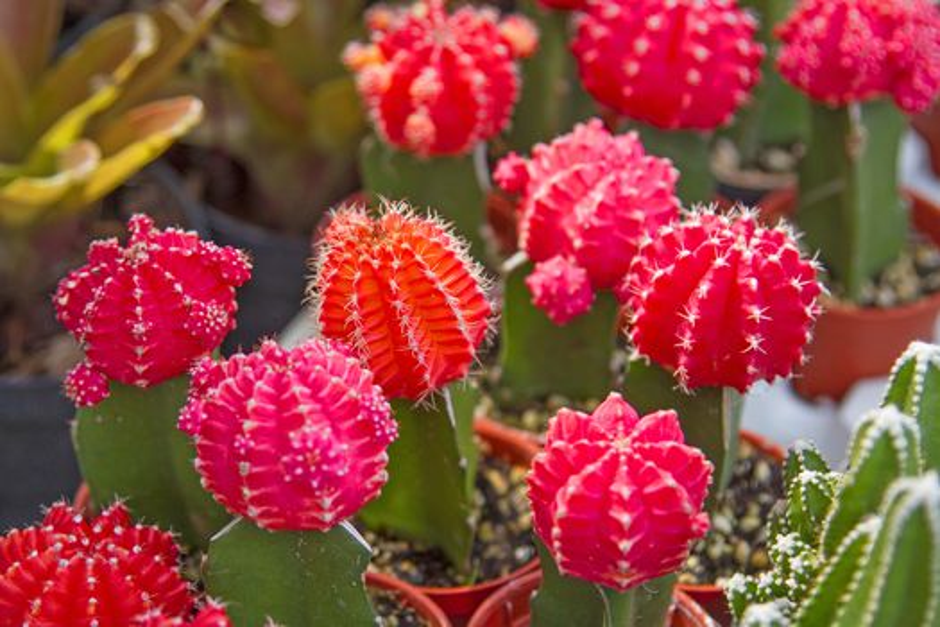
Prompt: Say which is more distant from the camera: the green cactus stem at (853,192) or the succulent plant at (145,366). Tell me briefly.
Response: Farther: the green cactus stem

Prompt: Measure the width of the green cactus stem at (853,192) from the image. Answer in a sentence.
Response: My estimate is 1.2 inches.

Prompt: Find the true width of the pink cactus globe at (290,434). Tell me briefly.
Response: Somewhere near 1.7 inches.

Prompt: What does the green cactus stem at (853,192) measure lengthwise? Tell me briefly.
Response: around 2.4 inches

